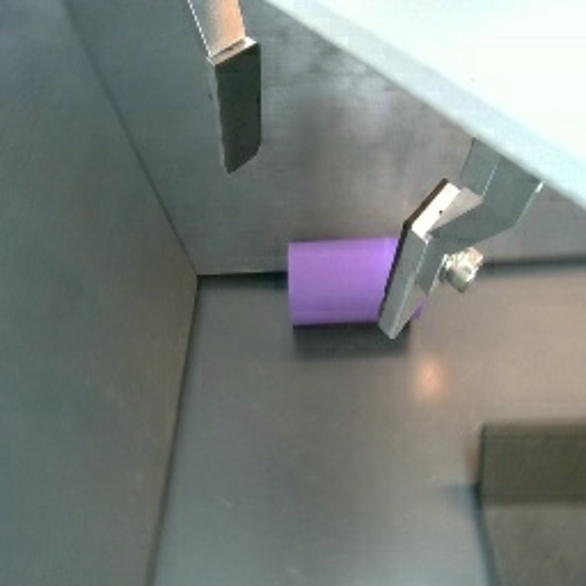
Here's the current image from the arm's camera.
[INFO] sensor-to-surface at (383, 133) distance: 29.9 centimeters.
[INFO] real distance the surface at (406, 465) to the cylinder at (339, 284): 10.4 centimeters.
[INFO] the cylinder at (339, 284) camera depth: 26.3 centimeters.
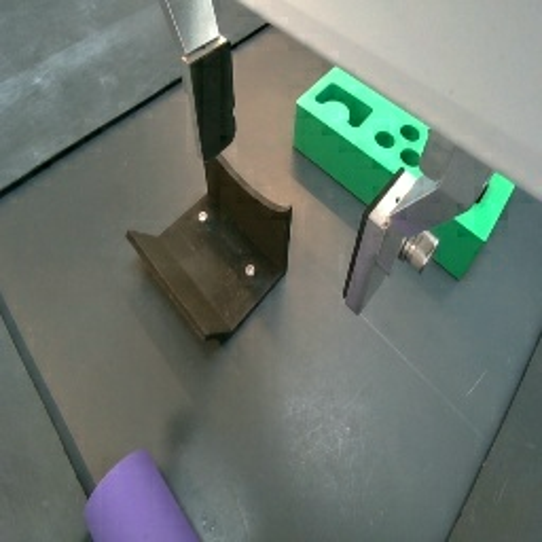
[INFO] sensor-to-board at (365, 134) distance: 36.4 centimeters.
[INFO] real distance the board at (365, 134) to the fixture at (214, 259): 19.4 centimeters.
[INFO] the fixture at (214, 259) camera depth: 34.2 centimeters.
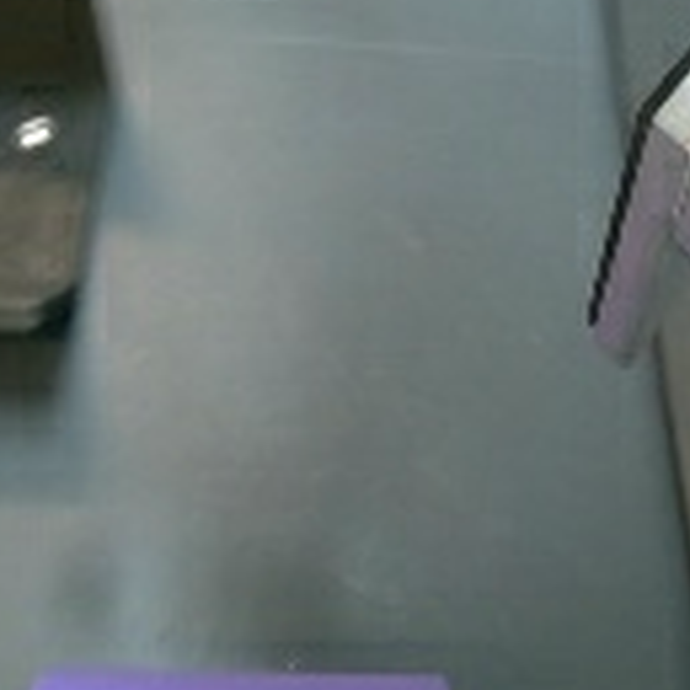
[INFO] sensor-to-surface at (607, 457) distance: 27.9 centimeters.
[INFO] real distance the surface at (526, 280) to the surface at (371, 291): 5.7 centimeters.
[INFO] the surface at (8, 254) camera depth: 29.2 centimeters.
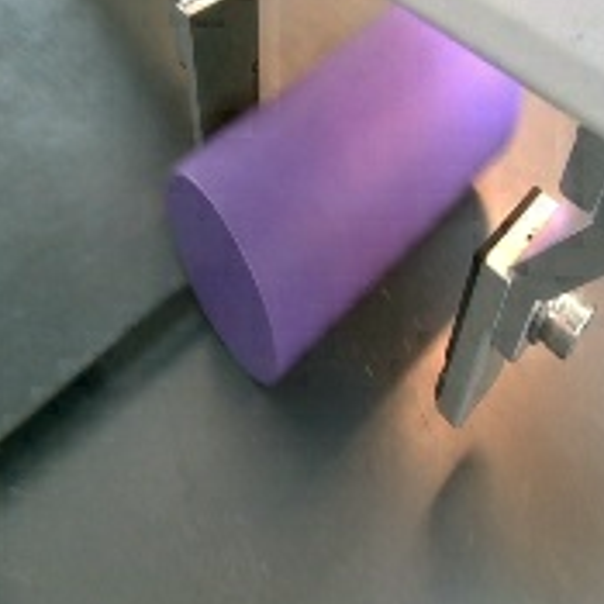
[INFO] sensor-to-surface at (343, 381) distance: 15.6 centimeters.
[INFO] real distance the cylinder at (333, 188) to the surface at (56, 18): 9.4 centimeters.
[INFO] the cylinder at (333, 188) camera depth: 13.5 centimeters.
